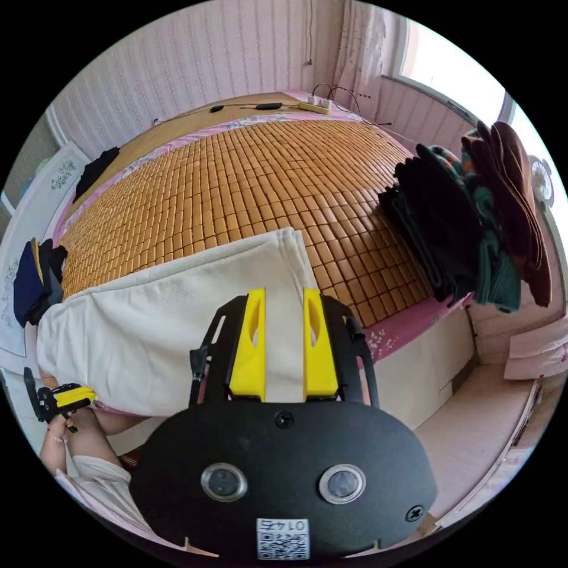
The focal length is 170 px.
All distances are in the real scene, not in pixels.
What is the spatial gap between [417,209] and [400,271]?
0.359 feet

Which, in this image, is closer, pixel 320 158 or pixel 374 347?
pixel 374 347

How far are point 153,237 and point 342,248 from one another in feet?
1.242

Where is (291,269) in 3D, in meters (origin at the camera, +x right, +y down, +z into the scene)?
(0.010, -0.030, 0.240)

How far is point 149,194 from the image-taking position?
0.327m

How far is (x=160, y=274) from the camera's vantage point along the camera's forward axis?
237 mm

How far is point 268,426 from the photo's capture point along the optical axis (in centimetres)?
4.2

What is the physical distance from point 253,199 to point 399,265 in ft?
0.988

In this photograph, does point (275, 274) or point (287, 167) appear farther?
point (287, 167)

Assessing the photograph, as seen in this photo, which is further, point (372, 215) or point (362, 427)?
point (372, 215)

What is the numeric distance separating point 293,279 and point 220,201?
0.230 m

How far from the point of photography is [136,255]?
0.264 m

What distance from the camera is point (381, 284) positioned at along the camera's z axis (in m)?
0.239

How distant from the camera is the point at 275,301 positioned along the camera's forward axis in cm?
22.9

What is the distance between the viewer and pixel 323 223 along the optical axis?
27.5 centimetres

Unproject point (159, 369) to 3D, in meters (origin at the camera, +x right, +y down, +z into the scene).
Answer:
(-0.188, 0.119, 0.190)

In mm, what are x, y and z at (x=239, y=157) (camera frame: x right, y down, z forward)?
(-122, -363, 358)

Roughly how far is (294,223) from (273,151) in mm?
284

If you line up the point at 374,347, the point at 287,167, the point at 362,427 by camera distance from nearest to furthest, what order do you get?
1. the point at 362,427
2. the point at 374,347
3. the point at 287,167

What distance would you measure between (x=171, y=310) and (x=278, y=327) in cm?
16.6

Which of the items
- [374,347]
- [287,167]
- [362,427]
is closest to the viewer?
[362,427]

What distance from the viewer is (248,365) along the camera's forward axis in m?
0.067

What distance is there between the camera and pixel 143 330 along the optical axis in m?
0.203
